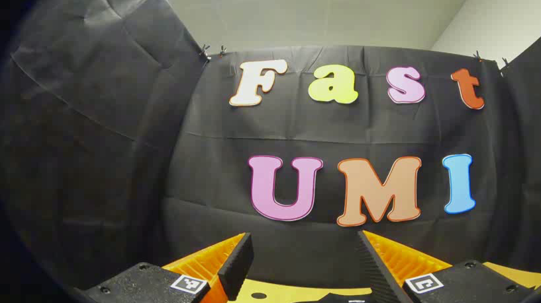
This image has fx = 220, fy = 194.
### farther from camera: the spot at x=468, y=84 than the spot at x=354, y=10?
No

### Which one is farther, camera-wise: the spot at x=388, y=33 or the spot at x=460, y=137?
The spot at x=388, y=33

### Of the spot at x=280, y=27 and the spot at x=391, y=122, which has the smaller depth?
The spot at x=391, y=122

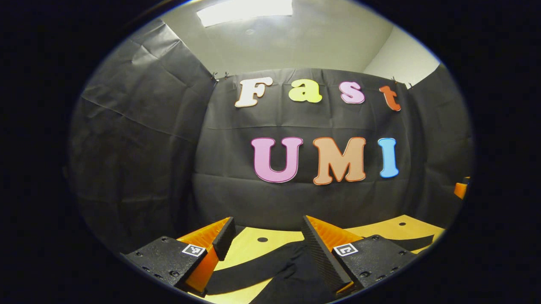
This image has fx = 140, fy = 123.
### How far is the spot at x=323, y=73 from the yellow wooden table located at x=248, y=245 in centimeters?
~130.3 centimetres

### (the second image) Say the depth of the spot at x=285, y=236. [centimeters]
~56.6 centimetres

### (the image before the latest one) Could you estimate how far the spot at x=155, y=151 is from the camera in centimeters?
~82.9 centimetres

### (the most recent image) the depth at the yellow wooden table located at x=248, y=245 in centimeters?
~45.9 centimetres

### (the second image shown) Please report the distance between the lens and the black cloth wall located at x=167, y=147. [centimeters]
~57.0 centimetres

